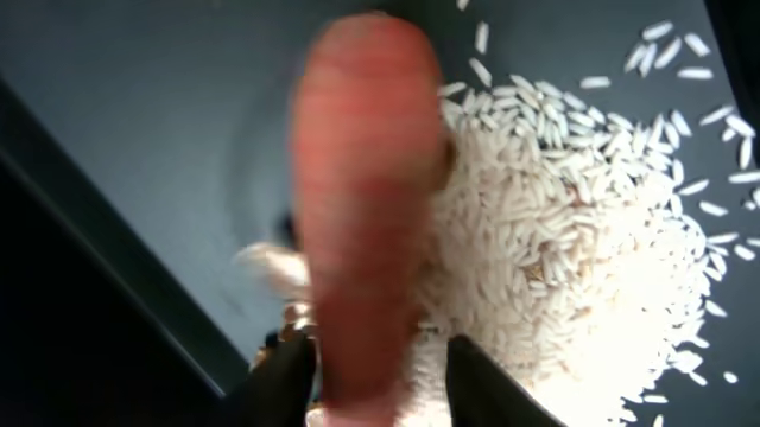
Operator: how far left or right do the fingers have to go to be in line with the carrot at (355, 203)
Give it in mm. Format: JSON Count right as positive.
Robot: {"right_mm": -4}
Operator: how far left or right do the fingers have to go to be in line with the black tray at (141, 107)
Give it in mm. Format: JSON Count right as positive.
Robot: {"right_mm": -61}
Operator: Tell me how much farther the gripper must advance to line up with the black tray at (141, 107). Give it in mm. Format: JSON
Robot: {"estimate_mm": 30}
